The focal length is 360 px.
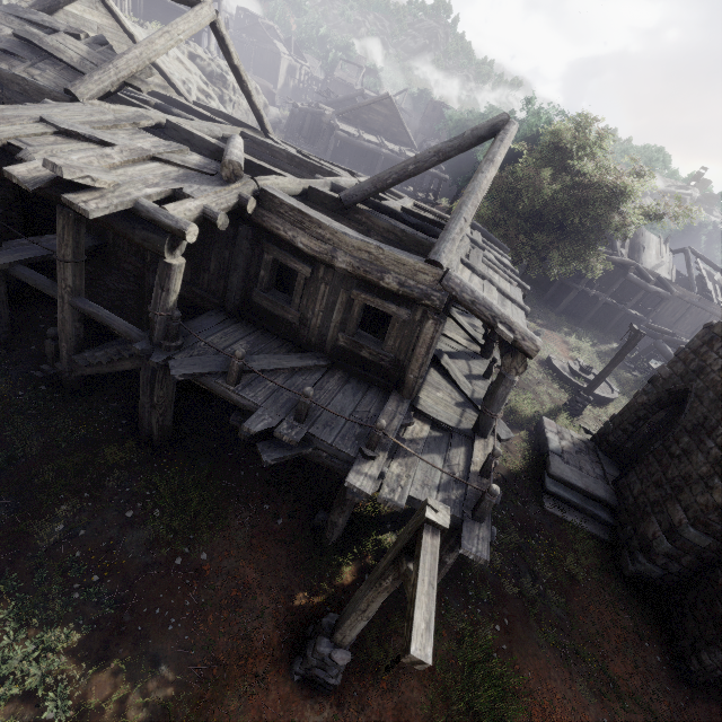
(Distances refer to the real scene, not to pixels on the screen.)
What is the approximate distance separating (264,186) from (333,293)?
2.71 metres

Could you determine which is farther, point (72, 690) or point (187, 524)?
point (187, 524)

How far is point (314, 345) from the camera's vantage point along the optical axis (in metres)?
8.81

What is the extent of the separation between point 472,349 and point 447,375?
2583mm

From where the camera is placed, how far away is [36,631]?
5.53m

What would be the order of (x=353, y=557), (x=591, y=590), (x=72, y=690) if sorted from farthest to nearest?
(x=591, y=590)
(x=353, y=557)
(x=72, y=690)

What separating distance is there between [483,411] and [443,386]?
73.7 inches

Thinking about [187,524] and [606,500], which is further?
[606,500]

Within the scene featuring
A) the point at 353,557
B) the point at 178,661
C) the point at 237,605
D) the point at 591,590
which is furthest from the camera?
the point at 591,590

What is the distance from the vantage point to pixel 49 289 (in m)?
7.65

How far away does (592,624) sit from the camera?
934 centimetres

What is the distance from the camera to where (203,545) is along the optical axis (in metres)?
7.36

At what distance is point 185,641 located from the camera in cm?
614

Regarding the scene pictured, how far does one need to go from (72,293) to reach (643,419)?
58.0ft

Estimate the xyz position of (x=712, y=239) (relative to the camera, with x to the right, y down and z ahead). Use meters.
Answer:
(62.48, -21.56, 64.19)

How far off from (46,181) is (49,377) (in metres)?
5.35

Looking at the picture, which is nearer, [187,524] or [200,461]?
[187,524]

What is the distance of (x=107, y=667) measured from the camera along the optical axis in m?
5.53

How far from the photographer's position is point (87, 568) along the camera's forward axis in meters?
6.35

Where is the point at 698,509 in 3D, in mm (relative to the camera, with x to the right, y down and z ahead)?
(8782, 3856, 9383)

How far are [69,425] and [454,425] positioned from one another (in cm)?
881

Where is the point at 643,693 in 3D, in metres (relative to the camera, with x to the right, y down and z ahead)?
(6.60, 7.76, 8.43)

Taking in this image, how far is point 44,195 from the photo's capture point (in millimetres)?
6664
